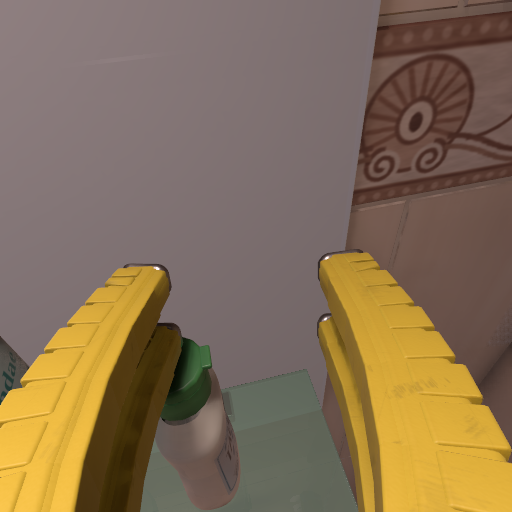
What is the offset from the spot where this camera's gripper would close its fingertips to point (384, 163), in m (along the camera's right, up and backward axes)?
(0.074, 0.072, -0.038)

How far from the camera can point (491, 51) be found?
0.156m

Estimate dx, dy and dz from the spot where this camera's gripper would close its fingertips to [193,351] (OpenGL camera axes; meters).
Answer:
(-0.026, -0.023, -0.015)

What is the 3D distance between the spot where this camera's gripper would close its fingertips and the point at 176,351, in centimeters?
3.6

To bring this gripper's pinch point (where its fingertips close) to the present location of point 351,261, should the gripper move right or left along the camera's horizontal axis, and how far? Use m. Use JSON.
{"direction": "right", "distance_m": 0.040}

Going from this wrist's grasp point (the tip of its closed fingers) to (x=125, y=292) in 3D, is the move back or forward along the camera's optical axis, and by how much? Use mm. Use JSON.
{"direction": "back", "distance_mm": 26}

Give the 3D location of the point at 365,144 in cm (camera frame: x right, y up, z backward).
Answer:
(5.6, 5.7, -17.3)

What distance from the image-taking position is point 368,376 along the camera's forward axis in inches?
3.11

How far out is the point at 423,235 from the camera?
0.228 m

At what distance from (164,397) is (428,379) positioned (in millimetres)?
94

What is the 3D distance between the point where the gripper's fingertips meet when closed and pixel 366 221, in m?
0.105

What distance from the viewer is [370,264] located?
124 mm

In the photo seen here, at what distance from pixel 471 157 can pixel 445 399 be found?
0.172 meters

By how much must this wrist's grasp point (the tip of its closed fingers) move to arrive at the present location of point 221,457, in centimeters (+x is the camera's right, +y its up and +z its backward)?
(-1.4, -8.6, -3.7)

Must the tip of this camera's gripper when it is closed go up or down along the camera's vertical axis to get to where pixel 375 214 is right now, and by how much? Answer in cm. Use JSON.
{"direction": "up", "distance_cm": 4.8}

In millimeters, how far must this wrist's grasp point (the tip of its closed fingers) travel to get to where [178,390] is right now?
46

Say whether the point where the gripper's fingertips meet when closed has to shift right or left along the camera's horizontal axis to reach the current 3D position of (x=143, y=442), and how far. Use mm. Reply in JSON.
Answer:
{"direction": "left", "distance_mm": 31}

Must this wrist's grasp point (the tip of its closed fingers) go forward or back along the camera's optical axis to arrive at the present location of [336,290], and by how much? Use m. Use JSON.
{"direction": "back", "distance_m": 0.032}

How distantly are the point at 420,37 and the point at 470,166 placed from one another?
86 mm

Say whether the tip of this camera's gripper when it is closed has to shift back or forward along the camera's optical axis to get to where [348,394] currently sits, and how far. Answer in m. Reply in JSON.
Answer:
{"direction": "back", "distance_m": 0.034}
